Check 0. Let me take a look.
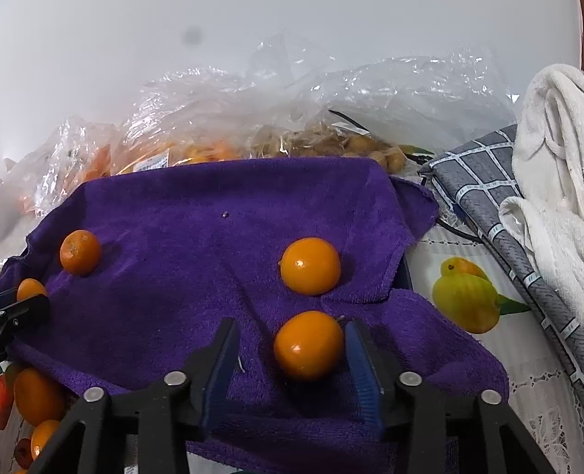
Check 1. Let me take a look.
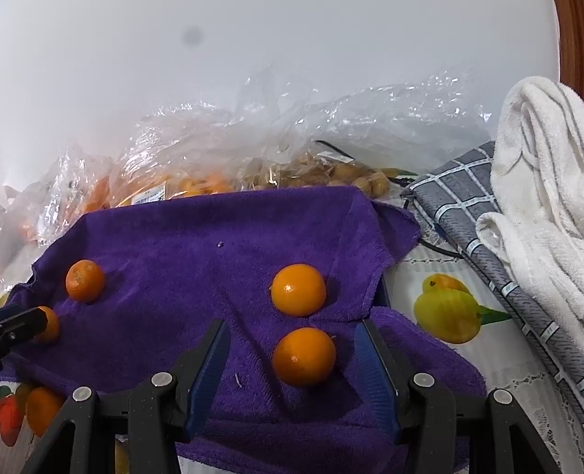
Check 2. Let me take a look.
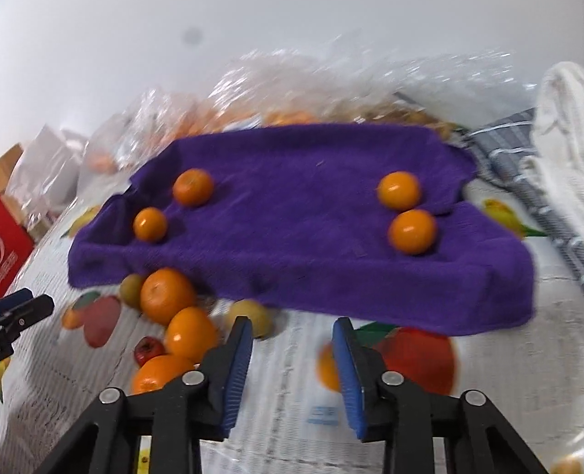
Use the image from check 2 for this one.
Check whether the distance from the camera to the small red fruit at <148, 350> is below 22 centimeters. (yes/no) yes
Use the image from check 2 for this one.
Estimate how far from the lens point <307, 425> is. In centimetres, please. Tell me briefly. 12.4 centimeters or so.
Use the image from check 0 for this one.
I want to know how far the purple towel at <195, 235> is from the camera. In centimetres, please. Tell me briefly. Close to 21.6 centimeters.
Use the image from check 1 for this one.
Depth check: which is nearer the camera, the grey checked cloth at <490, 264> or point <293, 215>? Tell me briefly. the grey checked cloth at <490, 264>
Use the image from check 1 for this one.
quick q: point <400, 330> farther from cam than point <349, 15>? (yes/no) no
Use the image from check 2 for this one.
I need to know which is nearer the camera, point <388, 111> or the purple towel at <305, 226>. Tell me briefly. Pretty sure it's the purple towel at <305, 226>.
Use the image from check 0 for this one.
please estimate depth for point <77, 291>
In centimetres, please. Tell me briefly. Depth: 17.9 centimeters.
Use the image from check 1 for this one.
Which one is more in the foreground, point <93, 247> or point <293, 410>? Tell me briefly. It looks like point <293, 410> is nearer.
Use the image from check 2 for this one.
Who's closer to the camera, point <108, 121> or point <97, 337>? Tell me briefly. Point <97, 337> is closer.
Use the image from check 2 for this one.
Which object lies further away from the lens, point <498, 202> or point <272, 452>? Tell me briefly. I think point <498, 202>.
